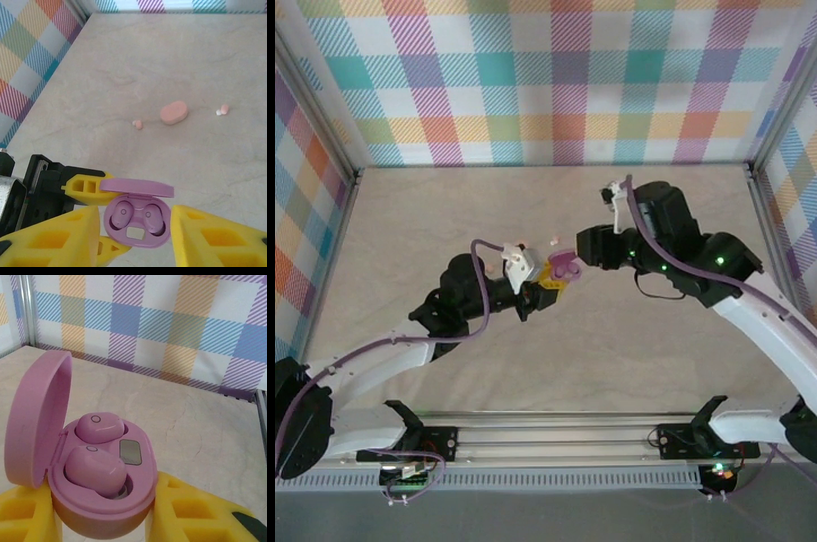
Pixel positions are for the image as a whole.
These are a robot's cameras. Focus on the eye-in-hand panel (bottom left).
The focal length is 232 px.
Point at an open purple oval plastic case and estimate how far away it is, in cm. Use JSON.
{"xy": [37, 418], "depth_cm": 5.7}
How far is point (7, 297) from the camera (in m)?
0.704
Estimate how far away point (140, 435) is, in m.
0.102
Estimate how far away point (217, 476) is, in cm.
38.3
